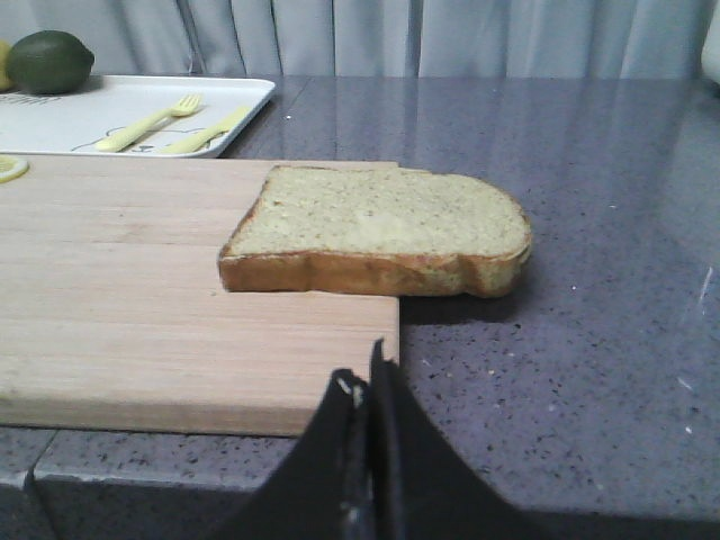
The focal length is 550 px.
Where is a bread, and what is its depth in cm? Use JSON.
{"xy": [376, 231], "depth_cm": 26.4}
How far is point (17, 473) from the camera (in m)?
0.184
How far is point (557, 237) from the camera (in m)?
0.330
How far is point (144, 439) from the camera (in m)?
0.195
